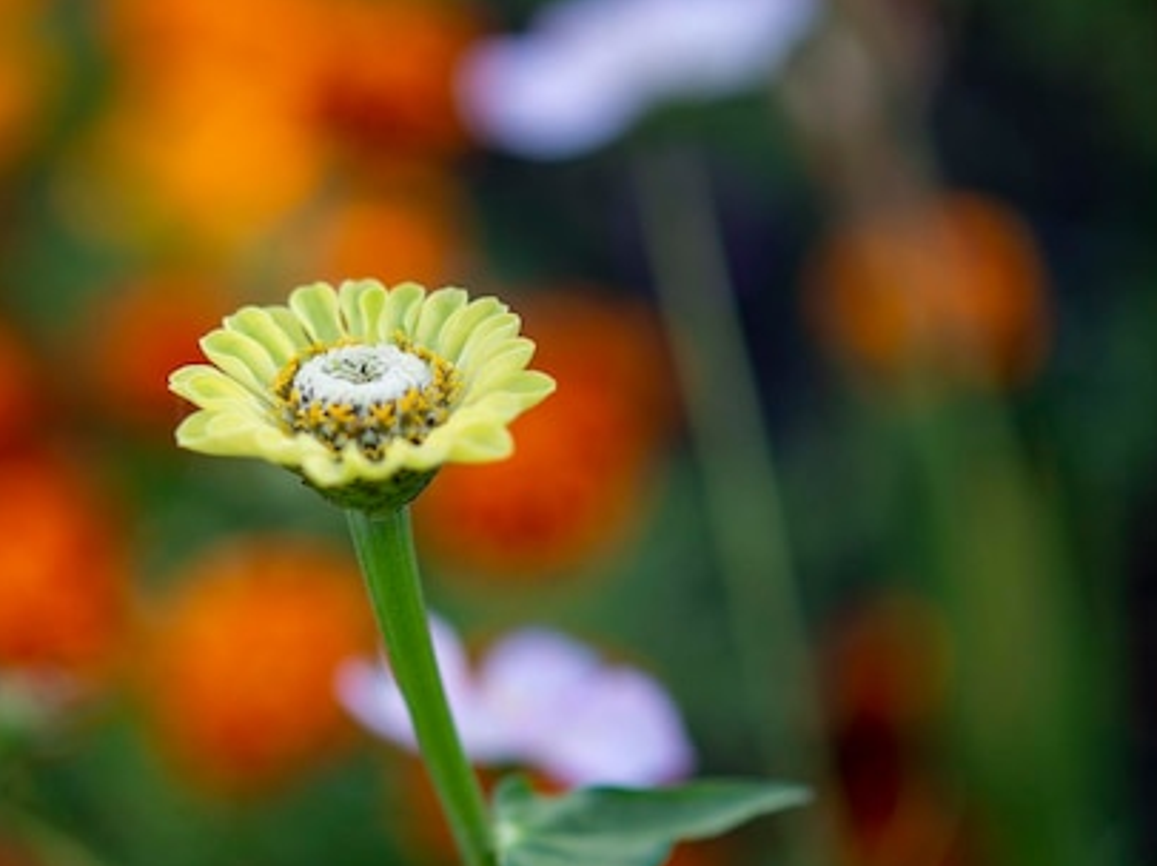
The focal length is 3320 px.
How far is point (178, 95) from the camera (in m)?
0.717
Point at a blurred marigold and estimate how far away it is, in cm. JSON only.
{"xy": [565, 448], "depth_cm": 63.2}
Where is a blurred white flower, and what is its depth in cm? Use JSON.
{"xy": [639, 47], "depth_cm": 61.6}
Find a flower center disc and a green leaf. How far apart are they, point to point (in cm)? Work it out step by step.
Flower center disc: pixel (369, 397), depth: about 33.9 cm
Green leaf: pixel (614, 833), depth: about 37.1 cm
Offset across the image: about 5.6 cm
Depth offset = 37.1 - 33.9 = 3.2 cm
Total distance = sqrt(offset across the image^2 + depth offset^2) = sqrt(5.6^2 + 3.2^2) = 6.4 cm
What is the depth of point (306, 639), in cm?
60.8
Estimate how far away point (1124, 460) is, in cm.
75.2
